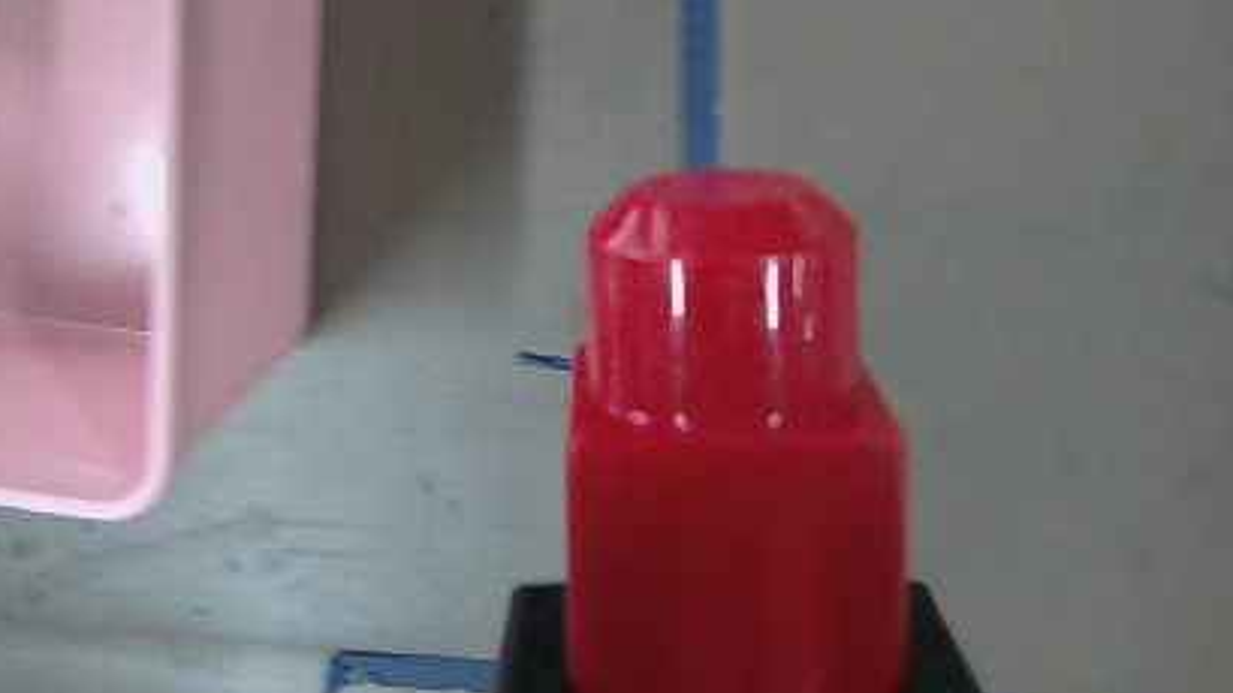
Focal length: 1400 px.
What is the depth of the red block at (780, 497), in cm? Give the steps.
Actual size ≈ 3.2 cm
Opposite edges: (571, 497), (905, 497)
Size in the image = 905 - 571 = 334 px
Distance = focal length * actual size / size in the image = 1400 * 3.2 / 334 = 13.4 cm
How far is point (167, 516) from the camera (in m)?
0.402
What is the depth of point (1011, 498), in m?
0.363
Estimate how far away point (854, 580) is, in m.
0.132
